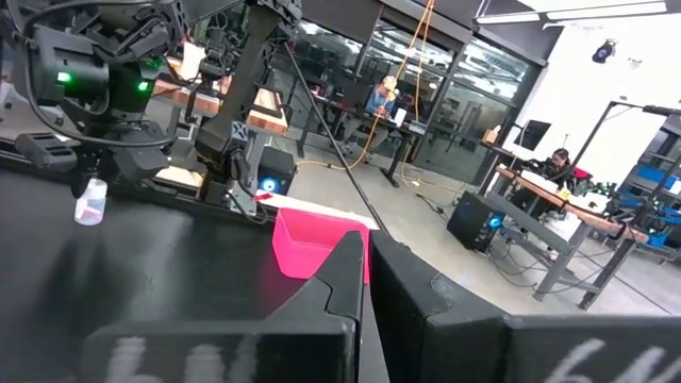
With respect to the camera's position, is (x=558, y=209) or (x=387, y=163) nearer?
(x=558, y=209)

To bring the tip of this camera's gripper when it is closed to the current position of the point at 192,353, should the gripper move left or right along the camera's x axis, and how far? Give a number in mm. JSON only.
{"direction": "left", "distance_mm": 26}

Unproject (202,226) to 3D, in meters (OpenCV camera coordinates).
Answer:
(-0.237, 0.064, 0.606)

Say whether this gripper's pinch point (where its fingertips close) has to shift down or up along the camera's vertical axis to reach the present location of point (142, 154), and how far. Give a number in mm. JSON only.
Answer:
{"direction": "up", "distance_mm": 63}

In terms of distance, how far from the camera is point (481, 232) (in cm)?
331.6

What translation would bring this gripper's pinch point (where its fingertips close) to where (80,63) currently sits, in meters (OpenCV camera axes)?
(-0.281, -0.150, 0.252)

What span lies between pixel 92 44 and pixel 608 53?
5.508 m

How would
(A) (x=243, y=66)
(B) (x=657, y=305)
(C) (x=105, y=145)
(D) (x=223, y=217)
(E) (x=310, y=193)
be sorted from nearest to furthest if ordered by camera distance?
(C) (x=105, y=145) → (A) (x=243, y=66) → (D) (x=223, y=217) → (E) (x=310, y=193) → (B) (x=657, y=305)

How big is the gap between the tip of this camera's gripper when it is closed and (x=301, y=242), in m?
0.564

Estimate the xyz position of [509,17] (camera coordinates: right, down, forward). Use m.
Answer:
(1.870, -1.881, 3.783)

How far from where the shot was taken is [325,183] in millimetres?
3541

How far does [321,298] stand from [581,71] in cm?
563.3

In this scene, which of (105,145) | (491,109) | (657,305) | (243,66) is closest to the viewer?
(105,145)

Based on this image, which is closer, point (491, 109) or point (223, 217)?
point (223, 217)

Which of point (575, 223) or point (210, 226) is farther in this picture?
point (575, 223)

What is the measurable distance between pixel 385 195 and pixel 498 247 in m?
1.315

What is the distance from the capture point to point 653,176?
11.819ft

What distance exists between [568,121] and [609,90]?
0.539 meters

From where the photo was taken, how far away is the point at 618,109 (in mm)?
3461

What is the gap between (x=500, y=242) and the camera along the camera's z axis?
3700 mm

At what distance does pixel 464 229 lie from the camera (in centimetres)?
347.1

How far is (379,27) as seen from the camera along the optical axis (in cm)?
426.5

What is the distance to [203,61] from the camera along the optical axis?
150.1 centimetres

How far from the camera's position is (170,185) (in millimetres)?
661

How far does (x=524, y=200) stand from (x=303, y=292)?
3.956m

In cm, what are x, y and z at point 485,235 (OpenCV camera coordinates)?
(142.1, 44.8, 335.3)

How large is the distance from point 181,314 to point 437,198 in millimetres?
4421
